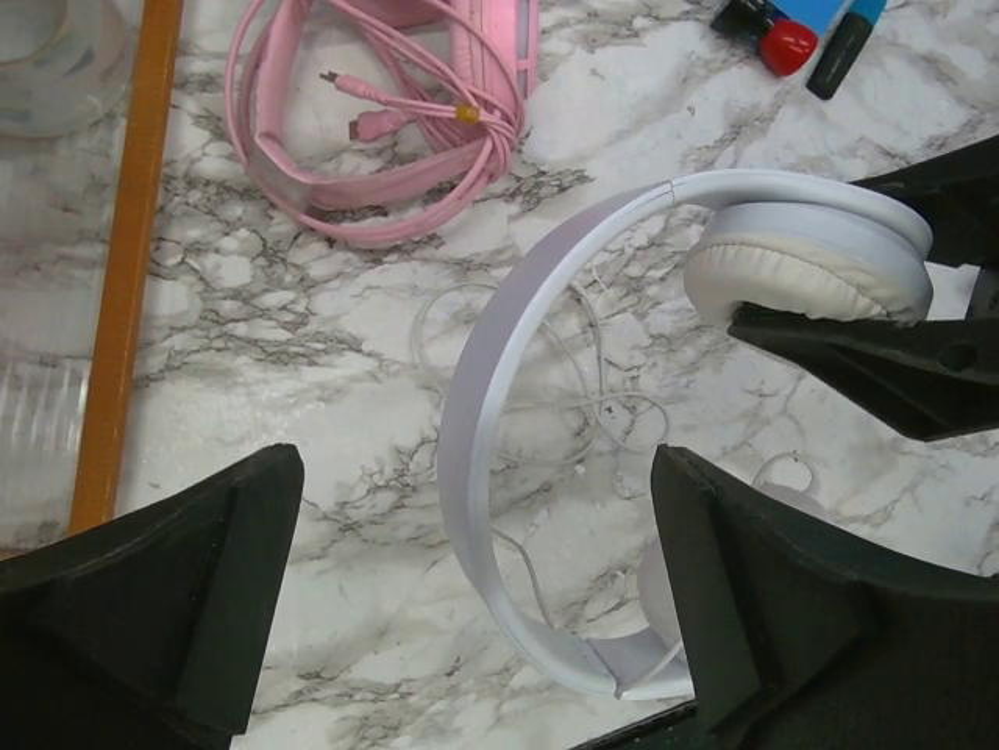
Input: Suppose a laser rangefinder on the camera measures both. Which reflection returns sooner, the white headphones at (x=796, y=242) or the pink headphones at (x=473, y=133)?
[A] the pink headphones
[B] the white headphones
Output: [B] the white headphones
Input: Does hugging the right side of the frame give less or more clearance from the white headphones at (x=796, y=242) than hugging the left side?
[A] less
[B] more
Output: [A] less
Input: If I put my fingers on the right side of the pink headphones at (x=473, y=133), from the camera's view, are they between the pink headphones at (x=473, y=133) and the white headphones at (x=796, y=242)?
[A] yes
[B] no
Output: [A] yes
